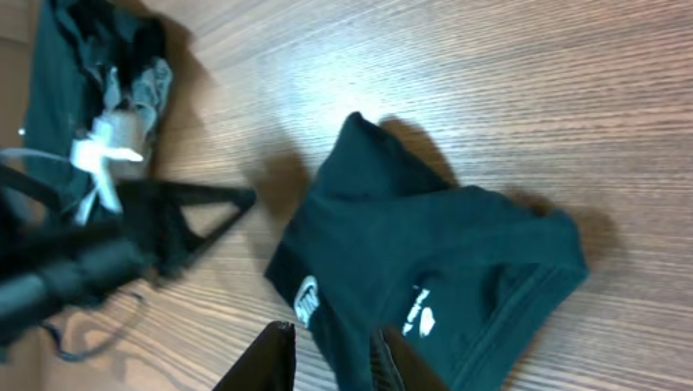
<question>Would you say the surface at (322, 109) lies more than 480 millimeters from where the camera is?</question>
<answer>nope</answer>
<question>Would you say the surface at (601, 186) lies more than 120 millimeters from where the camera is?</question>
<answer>yep</answer>
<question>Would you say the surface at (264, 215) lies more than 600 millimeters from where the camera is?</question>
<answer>nope</answer>
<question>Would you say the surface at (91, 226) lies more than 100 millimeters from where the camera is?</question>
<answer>yep</answer>
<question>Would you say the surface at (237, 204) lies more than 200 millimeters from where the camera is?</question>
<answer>yep</answer>
